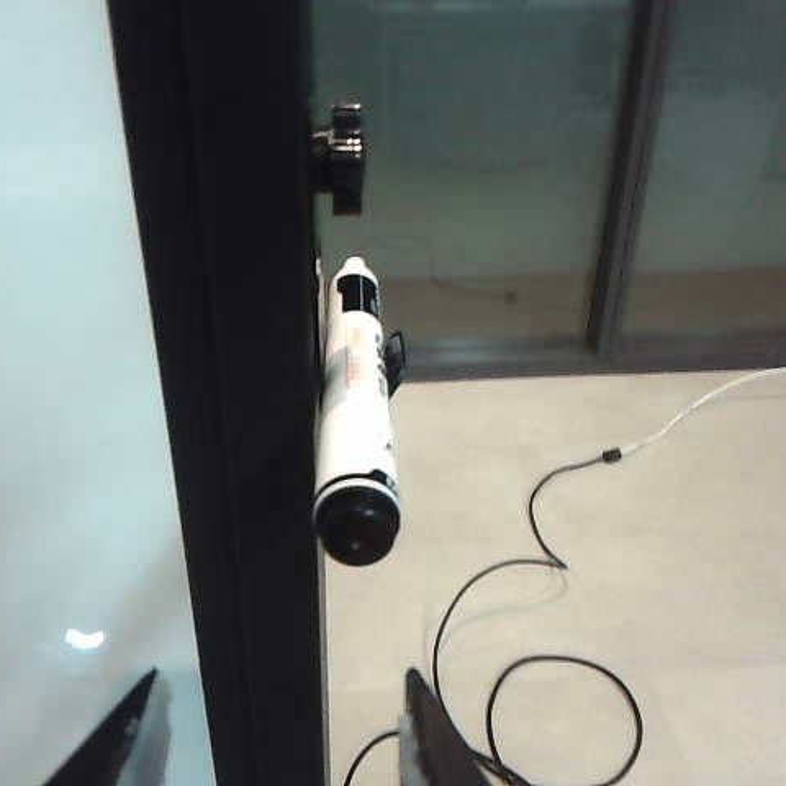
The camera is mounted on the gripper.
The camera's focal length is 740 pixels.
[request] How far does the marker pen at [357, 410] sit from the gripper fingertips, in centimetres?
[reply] Close to 6.5 centimetres.
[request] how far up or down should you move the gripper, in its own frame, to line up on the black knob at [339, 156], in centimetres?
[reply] I'd say 4.5 centimetres up.
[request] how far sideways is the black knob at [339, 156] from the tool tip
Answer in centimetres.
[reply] Roughly 0.4 centimetres to the right for the black knob at [339, 156].
